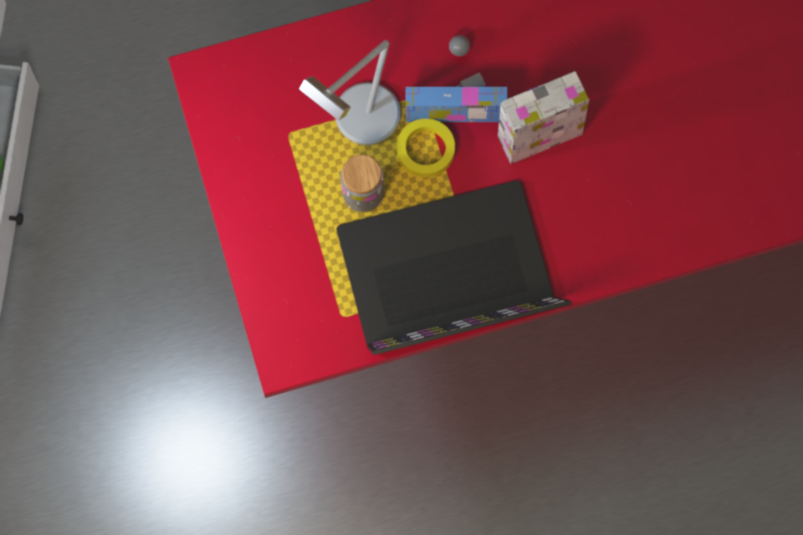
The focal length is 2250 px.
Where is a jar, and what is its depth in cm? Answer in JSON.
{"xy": [362, 183], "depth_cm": 407.4}
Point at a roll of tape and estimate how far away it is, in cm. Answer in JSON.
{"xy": [426, 127], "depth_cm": 420.8}
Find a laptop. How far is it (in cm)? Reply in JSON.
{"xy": [446, 267], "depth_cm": 414.2}
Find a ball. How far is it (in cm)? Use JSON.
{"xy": [459, 45], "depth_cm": 423.4}
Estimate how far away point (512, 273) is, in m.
4.137
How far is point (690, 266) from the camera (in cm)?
415.1
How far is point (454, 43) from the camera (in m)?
4.236
